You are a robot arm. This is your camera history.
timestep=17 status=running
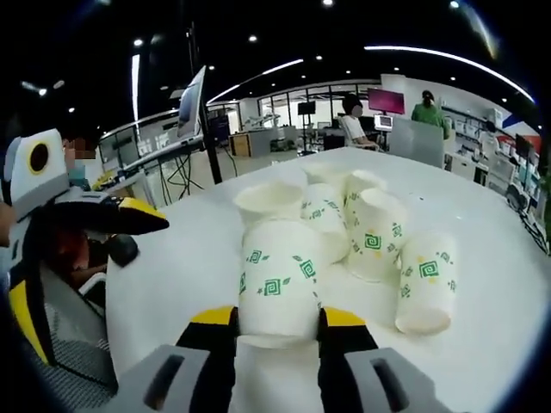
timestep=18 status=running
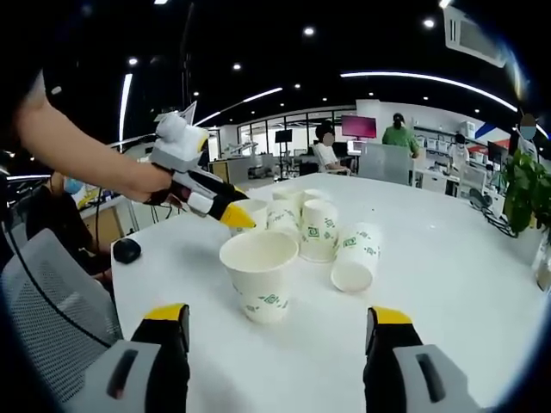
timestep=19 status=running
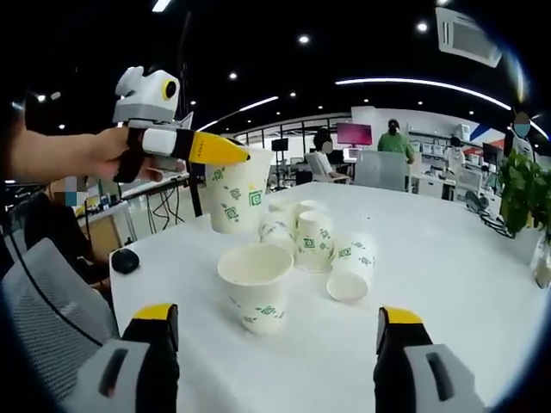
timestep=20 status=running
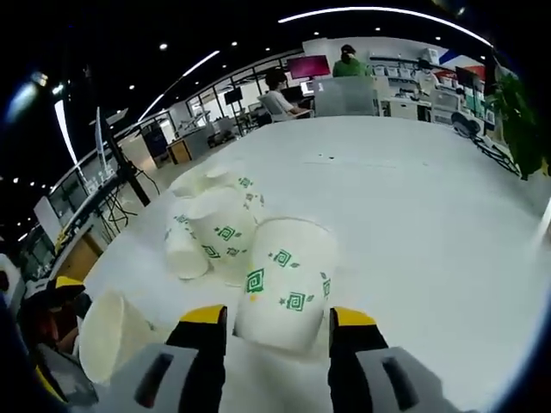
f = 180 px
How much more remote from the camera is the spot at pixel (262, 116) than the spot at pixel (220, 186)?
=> approximately 356.2 centimetres
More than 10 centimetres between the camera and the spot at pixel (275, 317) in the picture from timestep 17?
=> no
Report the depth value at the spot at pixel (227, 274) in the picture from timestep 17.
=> approximately 20.7 centimetres
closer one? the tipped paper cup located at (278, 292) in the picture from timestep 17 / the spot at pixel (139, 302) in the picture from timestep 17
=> the tipped paper cup located at (278, 292) in the picture from timestep 17
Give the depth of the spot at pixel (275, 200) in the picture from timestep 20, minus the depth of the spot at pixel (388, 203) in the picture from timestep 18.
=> -25.2 centimetres
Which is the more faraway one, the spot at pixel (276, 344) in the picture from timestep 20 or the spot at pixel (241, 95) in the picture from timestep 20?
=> the spot at pixel (241, 95) in the picture from timestep 20
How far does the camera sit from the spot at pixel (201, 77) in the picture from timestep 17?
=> approximately 39.5 centimetres
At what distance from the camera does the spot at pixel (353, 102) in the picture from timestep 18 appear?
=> approximately 413.1 centimetres
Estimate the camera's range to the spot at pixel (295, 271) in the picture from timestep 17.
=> approximately 10.4 centimetres
